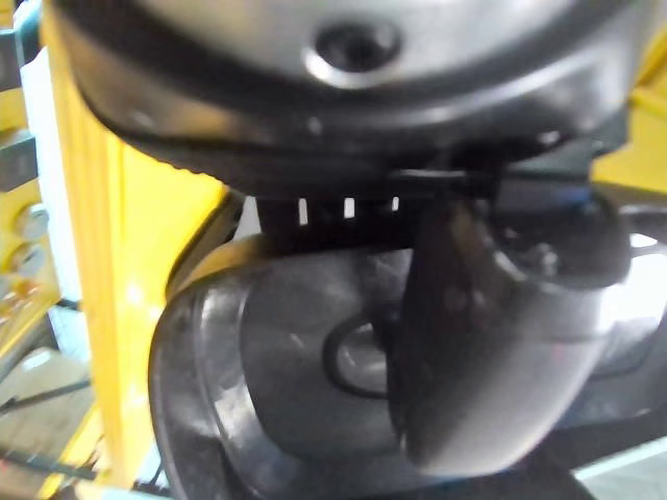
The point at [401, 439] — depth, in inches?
3.0in from the camera.
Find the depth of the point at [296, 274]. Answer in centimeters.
Looks like 8.8cm.
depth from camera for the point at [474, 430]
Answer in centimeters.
It's 6.1cm away.
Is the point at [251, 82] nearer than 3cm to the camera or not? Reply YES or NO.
NO
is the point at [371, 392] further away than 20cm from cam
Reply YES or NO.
NO
